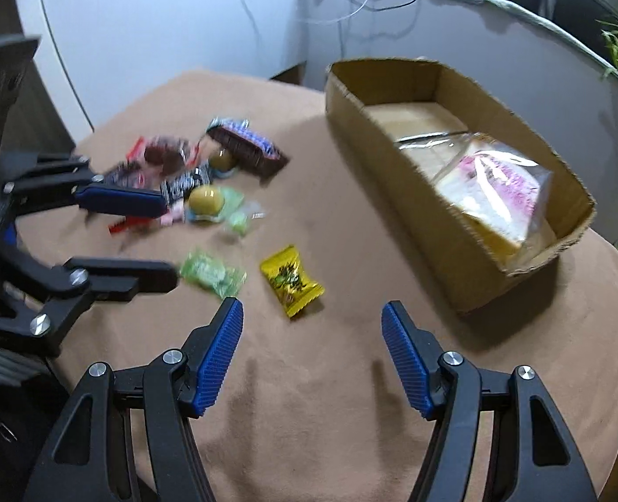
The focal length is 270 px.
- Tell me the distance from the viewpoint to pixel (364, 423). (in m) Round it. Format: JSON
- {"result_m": 0.13}
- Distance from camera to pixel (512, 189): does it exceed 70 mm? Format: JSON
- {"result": true}
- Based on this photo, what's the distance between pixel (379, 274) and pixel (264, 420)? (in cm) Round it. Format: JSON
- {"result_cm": 12}
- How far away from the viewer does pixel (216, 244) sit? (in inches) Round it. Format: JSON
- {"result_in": 8}
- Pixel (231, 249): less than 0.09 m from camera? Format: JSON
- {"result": false}
